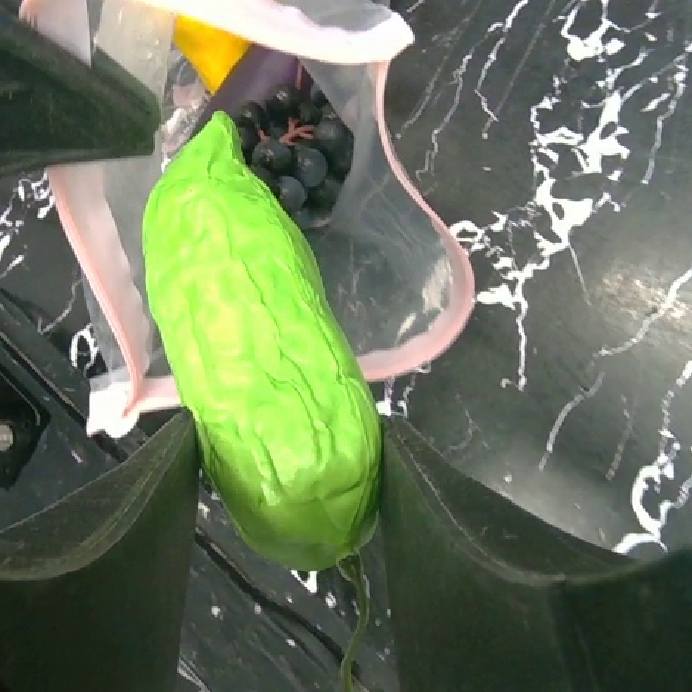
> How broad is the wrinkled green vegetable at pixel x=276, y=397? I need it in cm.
approx. 3.8 cm
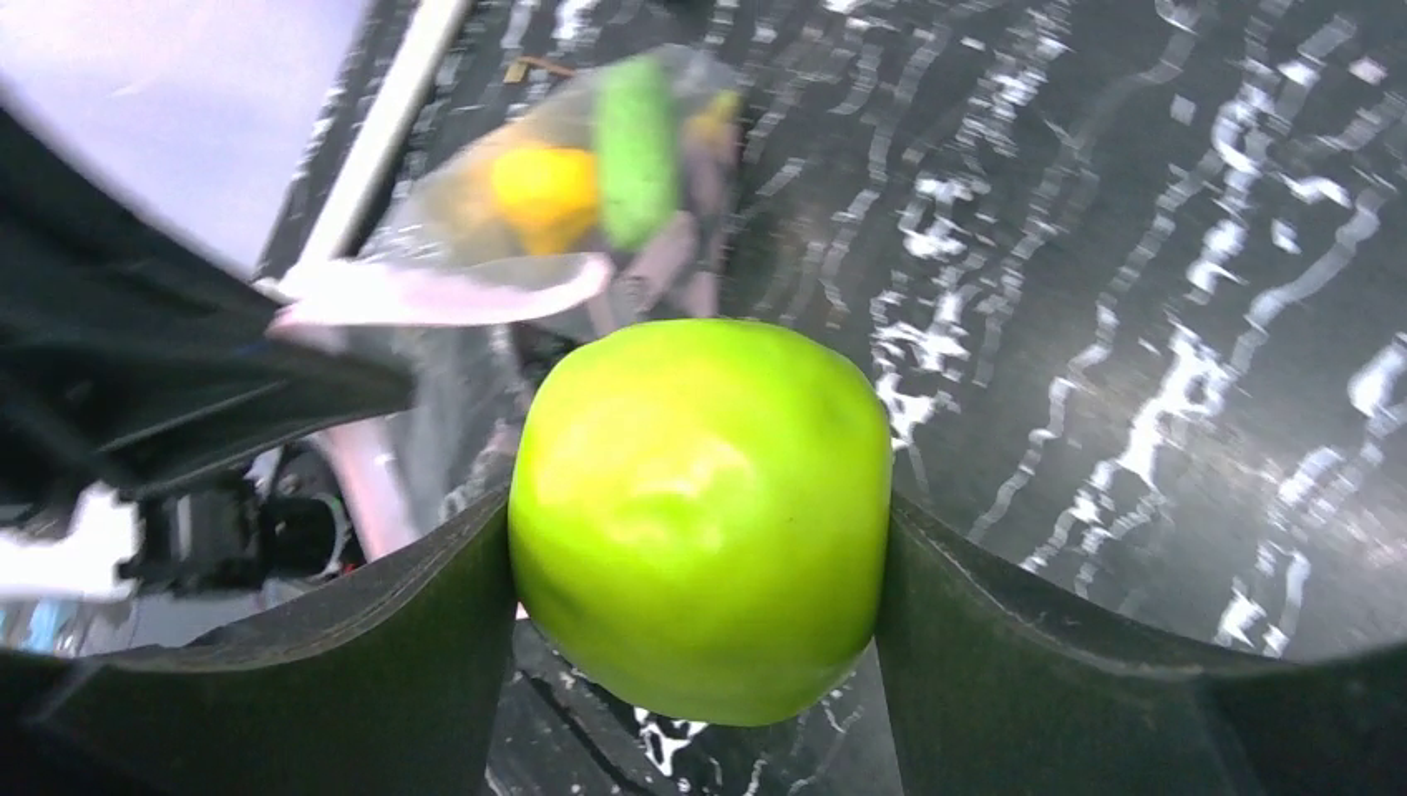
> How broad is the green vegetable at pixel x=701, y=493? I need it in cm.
approx. 6.4 cm
